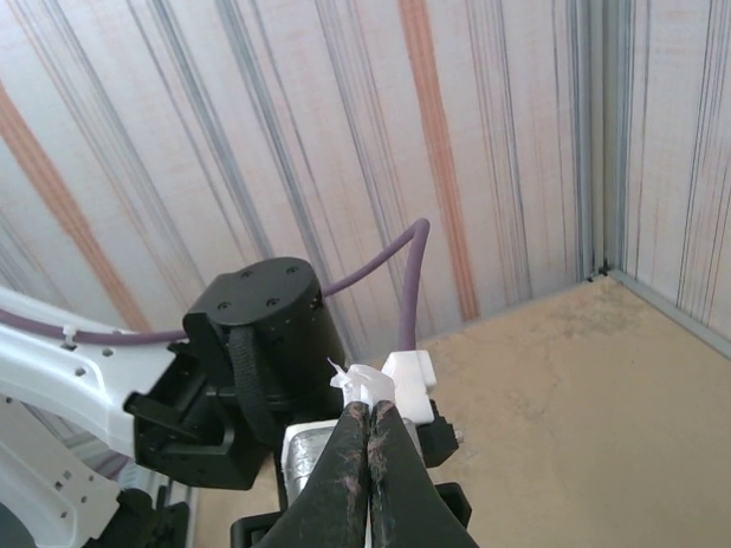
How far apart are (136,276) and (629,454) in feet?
2.252

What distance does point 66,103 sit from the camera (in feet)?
1.864

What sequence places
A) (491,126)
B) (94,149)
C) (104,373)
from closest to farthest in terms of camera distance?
(104,373)
(94,149)
(491,126)

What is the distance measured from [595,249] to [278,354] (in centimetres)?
75.4

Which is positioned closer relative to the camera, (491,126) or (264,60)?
(264,60)

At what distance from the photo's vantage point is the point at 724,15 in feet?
1.619

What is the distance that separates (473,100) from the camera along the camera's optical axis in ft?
2.200

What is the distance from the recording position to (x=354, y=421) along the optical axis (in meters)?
0.087

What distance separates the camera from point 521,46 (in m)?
0.647

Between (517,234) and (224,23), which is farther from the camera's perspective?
(517,234)

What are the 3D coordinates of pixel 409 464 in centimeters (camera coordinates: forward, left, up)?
(7.4, -0.7, -3.0)

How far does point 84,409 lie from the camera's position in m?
0.277

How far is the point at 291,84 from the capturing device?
612mm

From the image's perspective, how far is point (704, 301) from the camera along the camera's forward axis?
652 mm

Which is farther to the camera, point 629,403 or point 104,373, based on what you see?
point 629,403

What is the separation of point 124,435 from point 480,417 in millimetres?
458

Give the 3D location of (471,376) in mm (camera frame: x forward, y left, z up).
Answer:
(676, -153, -148)

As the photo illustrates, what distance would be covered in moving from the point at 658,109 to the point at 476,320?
432mm

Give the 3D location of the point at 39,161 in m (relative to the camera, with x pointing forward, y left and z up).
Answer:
(0.591, 0.418, 0.145)

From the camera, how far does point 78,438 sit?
0.783 m

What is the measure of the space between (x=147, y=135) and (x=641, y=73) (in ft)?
2.192

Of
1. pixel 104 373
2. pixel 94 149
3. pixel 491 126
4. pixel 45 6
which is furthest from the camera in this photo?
pixel 491 126

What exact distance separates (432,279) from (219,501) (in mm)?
460
